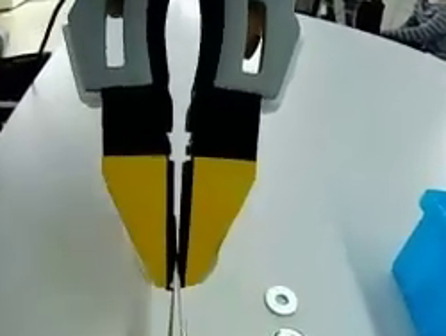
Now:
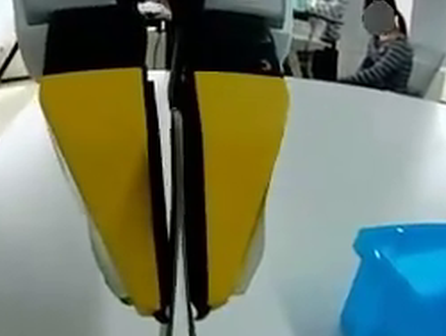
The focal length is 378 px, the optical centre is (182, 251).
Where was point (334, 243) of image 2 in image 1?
[388, 198]
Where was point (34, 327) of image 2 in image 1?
[117, 239]
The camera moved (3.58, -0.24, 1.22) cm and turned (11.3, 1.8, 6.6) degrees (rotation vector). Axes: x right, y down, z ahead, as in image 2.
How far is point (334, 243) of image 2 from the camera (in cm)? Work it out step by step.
Match in image 1: (388, 198)
Lens distortion: too large to triangulate
Depth ≈ 24.0 cm
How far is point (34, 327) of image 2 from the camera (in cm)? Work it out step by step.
Match in image 1: (117, 239)
Lens distortion: too large to triangulate
Depth ≈ 17.4 cm
